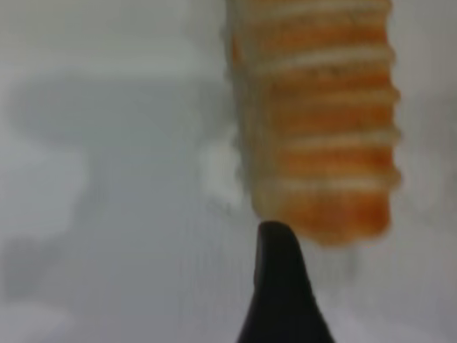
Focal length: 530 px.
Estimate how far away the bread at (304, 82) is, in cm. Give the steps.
Actual size ≈ 6.5 cm
Opposite edges: (233, 88), (392, 75)
Apparent size = √((392 − 233)² + (88 − 75)²) = 160 px
Distance = focal length × actual size ÷ apparent size = 530 × 6.5 ÷ 160 = 21.5 cm
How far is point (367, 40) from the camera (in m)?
0.212
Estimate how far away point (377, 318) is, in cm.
24.8
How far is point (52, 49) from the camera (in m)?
0.235
